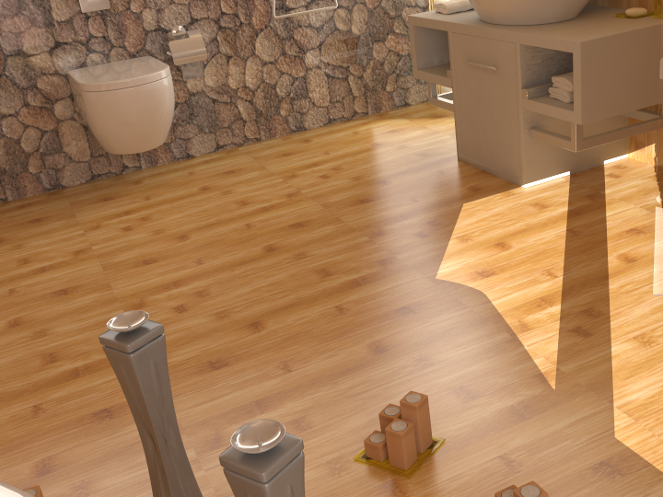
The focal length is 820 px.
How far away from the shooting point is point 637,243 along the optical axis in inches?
96.7

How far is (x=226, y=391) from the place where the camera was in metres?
2.02

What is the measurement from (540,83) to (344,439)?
1.68 m

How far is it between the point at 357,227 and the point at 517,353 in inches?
40.8

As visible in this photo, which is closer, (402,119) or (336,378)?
(336,378)

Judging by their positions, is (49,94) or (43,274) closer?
(43,274)

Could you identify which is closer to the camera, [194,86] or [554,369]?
[554,369]

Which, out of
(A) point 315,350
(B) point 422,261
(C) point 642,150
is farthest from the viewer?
(C) point 642,150

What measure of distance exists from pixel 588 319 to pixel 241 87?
2.39 meters

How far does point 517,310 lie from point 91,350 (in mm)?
1186

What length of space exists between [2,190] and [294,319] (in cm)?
197

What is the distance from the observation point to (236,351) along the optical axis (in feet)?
7.22

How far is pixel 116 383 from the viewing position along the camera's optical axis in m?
2.13

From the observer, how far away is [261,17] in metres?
3.91

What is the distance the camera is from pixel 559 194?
2.92 m

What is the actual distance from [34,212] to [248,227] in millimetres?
1083

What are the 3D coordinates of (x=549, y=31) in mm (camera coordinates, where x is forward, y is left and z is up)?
(2745, -738, 734)

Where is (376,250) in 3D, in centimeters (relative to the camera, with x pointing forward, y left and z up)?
(268, -15, -1)

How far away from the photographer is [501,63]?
295 cm

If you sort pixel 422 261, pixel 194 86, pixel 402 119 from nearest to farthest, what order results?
pixel 422 261 → pixel 194 86 → pixel 402 119

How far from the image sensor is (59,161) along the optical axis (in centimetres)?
375

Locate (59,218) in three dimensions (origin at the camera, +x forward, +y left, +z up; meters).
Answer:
(3.43, 1.11, 0.12)

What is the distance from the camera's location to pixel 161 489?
1.47m
